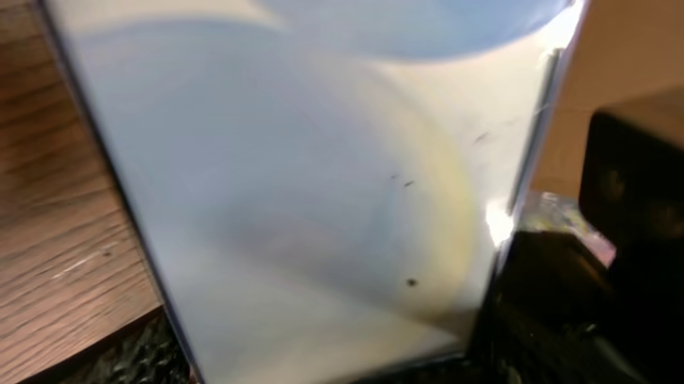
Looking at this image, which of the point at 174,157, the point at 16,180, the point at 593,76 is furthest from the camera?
the point at 593,76

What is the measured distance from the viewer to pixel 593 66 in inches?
26.35

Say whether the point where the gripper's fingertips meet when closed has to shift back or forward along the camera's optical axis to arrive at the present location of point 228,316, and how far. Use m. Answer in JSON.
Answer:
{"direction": "back", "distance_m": 0.018}

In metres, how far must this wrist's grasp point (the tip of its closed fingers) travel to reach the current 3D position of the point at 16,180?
0.127

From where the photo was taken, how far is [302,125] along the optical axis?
6.2 cm

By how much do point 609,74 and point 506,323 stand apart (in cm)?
78.9

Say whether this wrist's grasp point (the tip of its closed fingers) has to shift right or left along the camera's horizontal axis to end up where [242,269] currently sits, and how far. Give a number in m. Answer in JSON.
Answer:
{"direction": "left", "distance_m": 0.020}

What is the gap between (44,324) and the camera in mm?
143

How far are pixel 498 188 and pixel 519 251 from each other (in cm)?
7.8

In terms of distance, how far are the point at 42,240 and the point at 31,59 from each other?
68 mm

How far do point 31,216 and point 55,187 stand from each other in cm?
1.3

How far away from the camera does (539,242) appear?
0.439 feet

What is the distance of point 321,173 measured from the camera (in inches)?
2.62

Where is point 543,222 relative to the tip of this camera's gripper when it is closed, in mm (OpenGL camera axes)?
(464, -34, -703)

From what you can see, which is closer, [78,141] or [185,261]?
[185,261]

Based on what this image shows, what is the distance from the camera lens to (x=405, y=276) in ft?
0.267

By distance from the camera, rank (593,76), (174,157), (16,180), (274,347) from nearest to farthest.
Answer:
(174,157)
(274,347)
(16,180)
(593,76)

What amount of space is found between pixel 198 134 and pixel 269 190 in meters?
0.016

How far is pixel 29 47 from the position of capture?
0.119 metres

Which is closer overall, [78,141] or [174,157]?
[174,157]

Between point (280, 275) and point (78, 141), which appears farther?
point (78, 141)

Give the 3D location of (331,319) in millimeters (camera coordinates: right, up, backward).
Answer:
(-3, -30, -83)

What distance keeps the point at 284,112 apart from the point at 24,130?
0.122m

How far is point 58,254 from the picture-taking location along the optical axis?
0.141 metres

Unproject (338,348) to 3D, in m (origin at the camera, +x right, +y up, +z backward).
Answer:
(-0.001, -0.039, -0.087)

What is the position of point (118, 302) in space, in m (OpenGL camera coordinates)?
(-0.108, -0.053, -0.165)

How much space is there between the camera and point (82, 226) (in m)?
0.146
